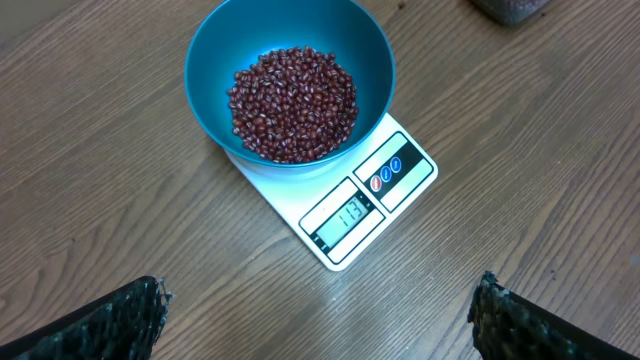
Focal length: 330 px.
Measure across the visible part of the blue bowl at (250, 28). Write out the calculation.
Physical size ≈ 16.3 cm
Edge pixels: (185, 83), (394, 83)
Apparent size = 394 - 185 = 209 px
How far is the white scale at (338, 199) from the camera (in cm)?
33.4
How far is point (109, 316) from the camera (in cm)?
7.3
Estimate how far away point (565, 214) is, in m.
0.340
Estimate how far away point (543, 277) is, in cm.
32.2
